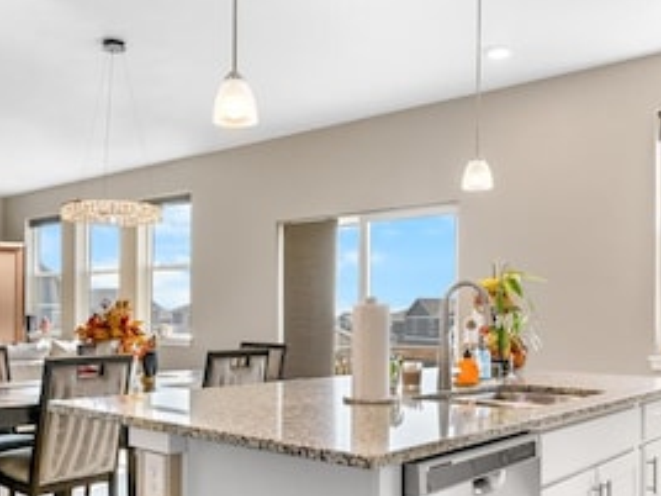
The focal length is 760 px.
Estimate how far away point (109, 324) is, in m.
3.879
